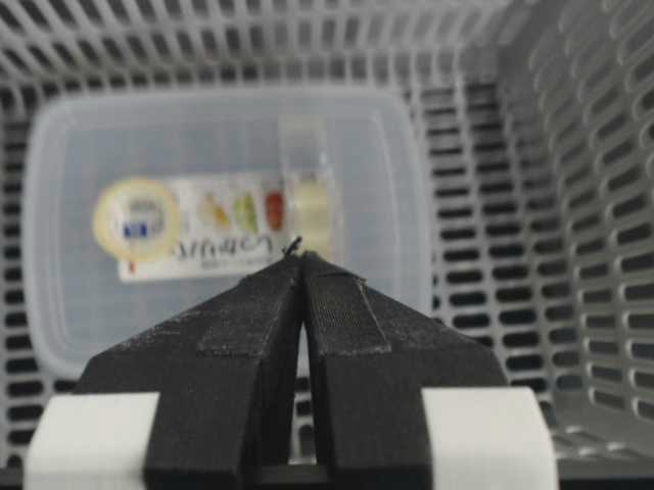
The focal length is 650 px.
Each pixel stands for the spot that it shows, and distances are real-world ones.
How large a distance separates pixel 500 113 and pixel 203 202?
0.223 metres

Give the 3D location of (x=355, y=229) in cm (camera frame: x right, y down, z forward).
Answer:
(2.1, -0.6, 34.9)

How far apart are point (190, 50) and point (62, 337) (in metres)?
0.204

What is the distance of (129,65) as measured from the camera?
43.7 centimetres

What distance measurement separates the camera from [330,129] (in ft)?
1.181

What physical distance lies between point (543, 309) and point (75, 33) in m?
0.341

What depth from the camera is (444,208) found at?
0.430m

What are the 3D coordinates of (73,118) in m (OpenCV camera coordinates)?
(-0.132, -0.066, 0.354)

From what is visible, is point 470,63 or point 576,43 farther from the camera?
point 470,63

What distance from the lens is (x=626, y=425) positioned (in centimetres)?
35.6

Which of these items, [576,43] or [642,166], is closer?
[642,166]

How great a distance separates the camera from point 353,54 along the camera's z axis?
444 mm

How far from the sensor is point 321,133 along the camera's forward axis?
1.161 feet

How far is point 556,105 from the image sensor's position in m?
0.411

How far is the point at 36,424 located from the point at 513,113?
369 millimetres

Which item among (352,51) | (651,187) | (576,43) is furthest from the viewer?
(352,51)

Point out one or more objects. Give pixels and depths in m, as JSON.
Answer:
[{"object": "dispenser", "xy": [307, 203], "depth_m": 0.323}, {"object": "basket walls", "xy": [582, 203], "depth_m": 0.393}]

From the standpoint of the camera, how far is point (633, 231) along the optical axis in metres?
0.351
